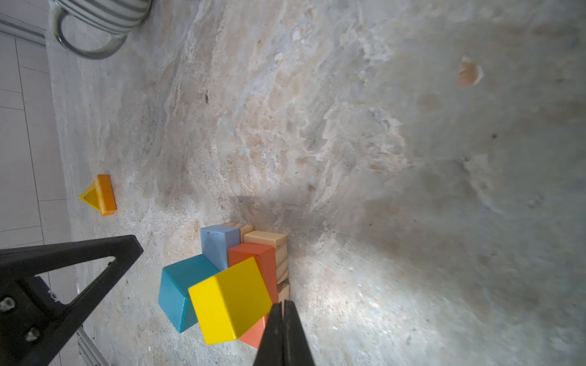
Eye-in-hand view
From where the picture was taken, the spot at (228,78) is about 16.5 cm away.
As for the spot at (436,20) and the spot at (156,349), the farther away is the spot at (156,349).
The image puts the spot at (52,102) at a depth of 50.3 cm.
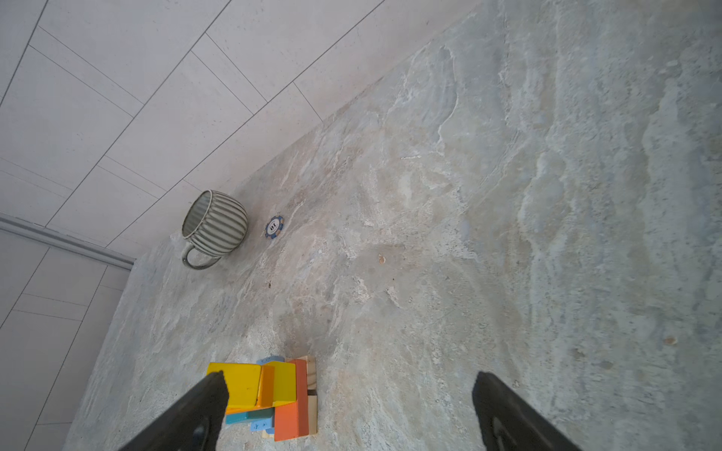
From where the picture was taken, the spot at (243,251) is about 43.9 cm away.
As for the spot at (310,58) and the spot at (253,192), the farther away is the spot at (253,192).
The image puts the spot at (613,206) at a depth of 18.5 cm.
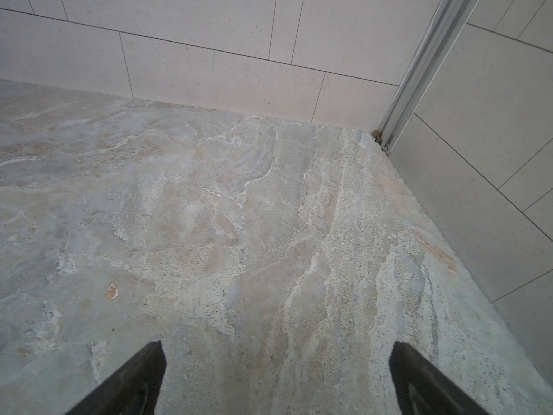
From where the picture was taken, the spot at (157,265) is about 18.8 cm away.
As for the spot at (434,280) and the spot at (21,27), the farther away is the spot at (21,27).
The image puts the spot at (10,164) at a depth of 23.1 cm.
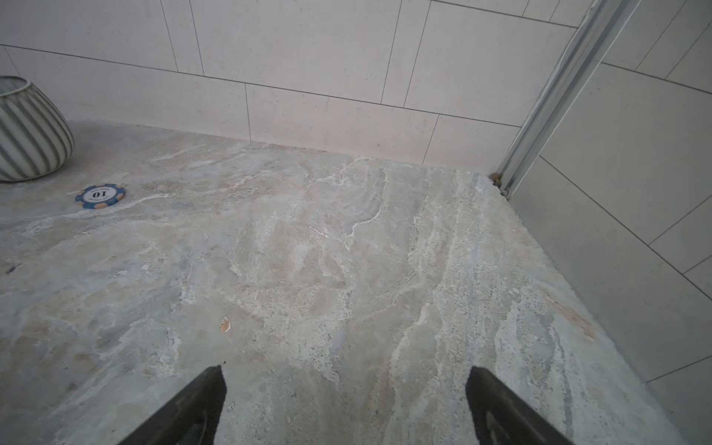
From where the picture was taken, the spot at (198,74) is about 37.4 cm away.
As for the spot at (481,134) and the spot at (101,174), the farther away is the spot at (481,134).
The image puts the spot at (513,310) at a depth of 24.0 cm.
